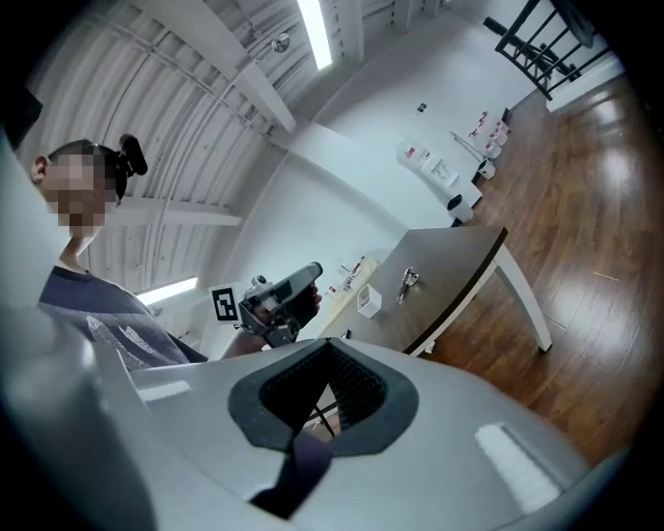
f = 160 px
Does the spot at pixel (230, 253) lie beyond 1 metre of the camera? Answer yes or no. yes
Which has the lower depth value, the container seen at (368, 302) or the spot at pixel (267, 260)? the container seen at (368, 302)
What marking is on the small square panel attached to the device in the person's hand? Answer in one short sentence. It has a blocky black-and-white square pattern, like a fiducial marker.
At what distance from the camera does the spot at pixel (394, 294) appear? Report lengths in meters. 0.63 metres
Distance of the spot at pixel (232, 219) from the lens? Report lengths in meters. 2.07 metres
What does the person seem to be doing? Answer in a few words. Holding up a hand-held gripper device
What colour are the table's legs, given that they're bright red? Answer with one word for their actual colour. White
